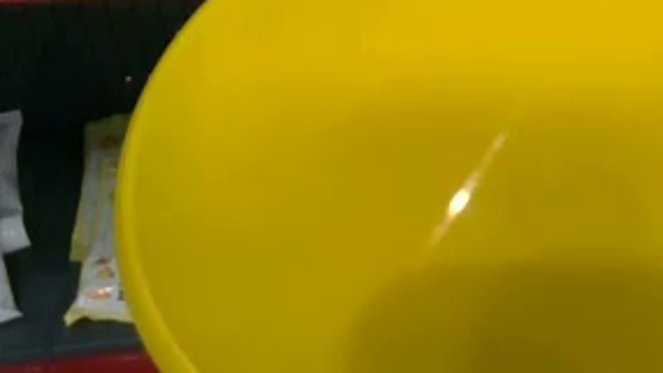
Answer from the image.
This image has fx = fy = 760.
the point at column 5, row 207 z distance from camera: 72.5cm
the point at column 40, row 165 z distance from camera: 79.2cm
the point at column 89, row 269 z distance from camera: 68.6cm
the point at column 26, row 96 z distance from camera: 80.4cm
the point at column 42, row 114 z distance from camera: 82.3cm
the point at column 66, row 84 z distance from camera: 80.1cm
